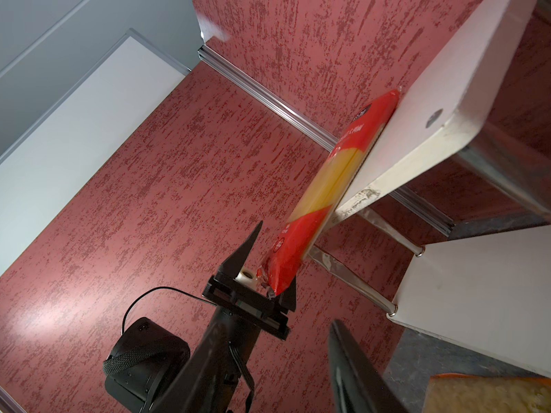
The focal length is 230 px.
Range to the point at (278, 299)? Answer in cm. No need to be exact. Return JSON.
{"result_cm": 27}

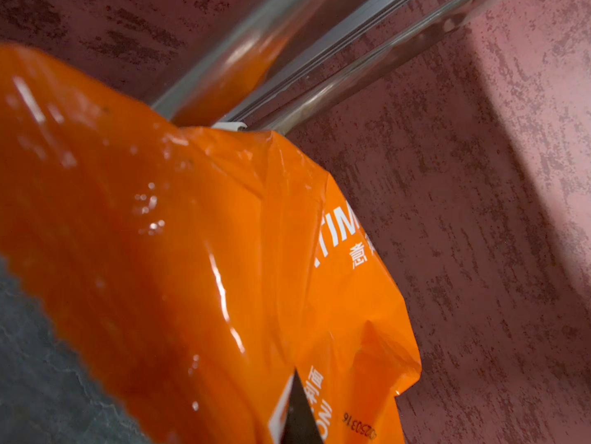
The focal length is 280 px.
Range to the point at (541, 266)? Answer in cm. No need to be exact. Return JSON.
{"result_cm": 37}

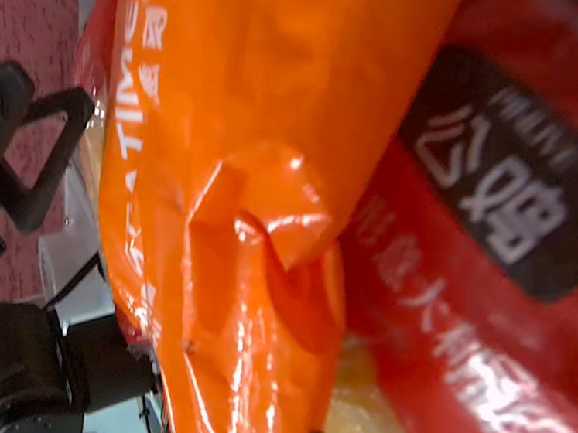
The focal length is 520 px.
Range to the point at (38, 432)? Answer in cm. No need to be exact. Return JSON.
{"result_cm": 31}

